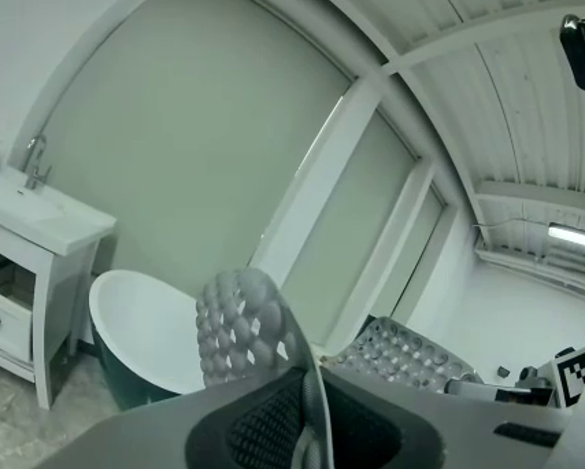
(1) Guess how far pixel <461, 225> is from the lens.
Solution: That's 2.30 m.
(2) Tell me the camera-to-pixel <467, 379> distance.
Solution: It's roughly 0.18 m from the lens.
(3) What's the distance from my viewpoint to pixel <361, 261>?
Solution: I'd estimate 1.81 m.
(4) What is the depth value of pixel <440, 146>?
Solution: I'd estimate 1.82 m.
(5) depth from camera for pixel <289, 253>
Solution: Somewhere near 1.32 m.
